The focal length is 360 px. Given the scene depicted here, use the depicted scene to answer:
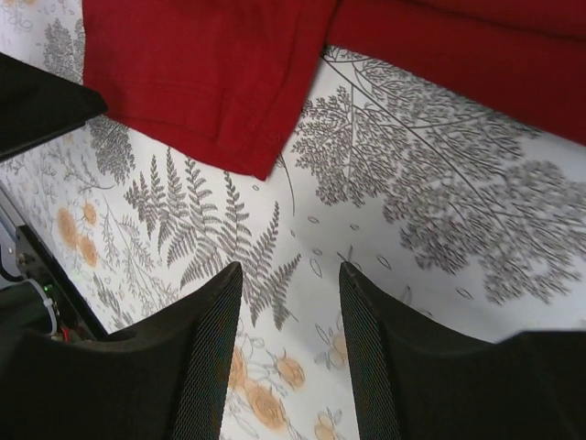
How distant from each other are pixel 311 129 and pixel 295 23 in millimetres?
43

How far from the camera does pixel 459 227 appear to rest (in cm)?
13.1

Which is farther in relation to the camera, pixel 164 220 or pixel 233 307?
pixel 164 220

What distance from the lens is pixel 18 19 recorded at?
0.304 metres

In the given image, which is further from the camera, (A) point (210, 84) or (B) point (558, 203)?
(A) point (210, 84)

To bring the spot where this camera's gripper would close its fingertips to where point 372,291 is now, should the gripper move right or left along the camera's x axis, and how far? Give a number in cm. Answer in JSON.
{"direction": "right", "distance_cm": 2.5}

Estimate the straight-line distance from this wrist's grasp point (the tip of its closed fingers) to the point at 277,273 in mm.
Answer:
42

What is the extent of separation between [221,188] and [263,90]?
62mm

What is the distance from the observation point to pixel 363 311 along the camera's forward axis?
0.097 metres

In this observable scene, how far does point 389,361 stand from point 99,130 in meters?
0.272

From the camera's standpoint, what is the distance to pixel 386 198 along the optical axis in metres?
0.145

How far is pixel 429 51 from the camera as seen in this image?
0.120 metres

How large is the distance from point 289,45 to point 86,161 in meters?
0.218

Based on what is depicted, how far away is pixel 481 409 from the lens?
0.043m

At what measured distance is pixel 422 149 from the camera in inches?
5.24

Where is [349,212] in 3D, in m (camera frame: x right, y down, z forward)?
(0.024, -0.005, 0.157)

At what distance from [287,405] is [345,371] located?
54mm

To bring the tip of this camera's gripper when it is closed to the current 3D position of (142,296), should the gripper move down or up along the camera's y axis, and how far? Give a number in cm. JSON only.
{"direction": "down", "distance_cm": 3.8}

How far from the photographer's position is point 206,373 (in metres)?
0.089

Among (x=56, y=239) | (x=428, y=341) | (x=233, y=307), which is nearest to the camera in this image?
(x=428, y=341)

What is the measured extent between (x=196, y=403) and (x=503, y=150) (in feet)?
0.387

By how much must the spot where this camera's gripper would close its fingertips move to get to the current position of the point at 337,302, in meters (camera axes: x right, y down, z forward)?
(0.022, 0.018, 0.022)

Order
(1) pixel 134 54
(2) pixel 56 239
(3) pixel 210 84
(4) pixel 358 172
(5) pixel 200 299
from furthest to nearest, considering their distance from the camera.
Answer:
(2) pixel 56 239, (1) pixel 134 54, (3) pixel 210 84, (4) pixel 358 172, (5) pixel 200 299

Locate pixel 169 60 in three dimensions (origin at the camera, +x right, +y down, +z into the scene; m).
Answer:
(-0.069, -0.092, 0.201)

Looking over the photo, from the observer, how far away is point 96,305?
0.339 metres

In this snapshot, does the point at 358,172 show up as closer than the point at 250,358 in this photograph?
Yes

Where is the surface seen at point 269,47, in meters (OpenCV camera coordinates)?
(-0.010, -0.077, 0.157)
